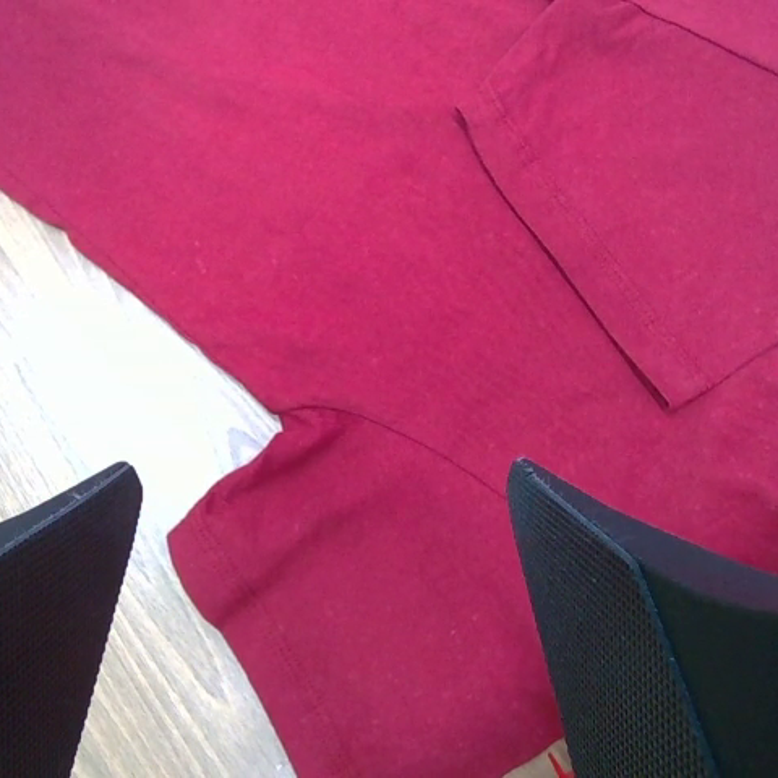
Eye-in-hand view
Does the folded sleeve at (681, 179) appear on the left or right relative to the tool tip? right
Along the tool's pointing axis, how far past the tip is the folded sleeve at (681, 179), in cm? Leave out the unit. 19.6
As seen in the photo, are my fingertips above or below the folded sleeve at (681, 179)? below
